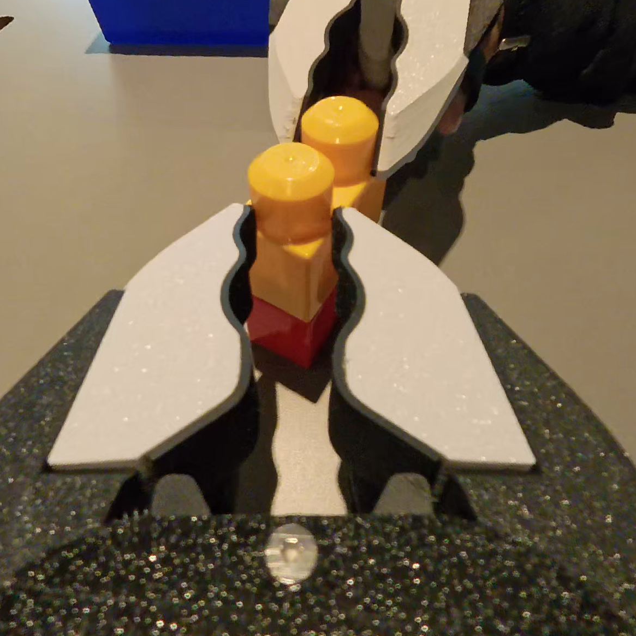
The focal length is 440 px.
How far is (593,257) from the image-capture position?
237 millimetres

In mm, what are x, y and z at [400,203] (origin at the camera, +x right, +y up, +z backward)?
(49, 71, -256)

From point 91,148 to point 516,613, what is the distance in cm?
32.1

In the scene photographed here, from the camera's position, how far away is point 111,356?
79 millimetres

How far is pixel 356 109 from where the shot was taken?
0.469 feet

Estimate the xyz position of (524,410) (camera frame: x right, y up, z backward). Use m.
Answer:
(0.033, -0.014, -0.076)

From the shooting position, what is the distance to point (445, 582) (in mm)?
54

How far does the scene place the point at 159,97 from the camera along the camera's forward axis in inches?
12.32

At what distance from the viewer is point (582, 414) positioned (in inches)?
3.00

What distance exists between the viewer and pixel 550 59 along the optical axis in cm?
28.0

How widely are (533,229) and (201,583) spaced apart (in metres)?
0.249

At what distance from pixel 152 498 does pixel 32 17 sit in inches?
20.91

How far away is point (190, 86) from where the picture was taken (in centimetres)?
32.3

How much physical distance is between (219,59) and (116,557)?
1.287ft

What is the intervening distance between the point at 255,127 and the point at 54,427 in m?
0.273

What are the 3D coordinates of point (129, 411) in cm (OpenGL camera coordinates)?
(-3.0, -1.4, -7.2)

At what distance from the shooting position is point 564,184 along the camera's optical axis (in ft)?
0.881
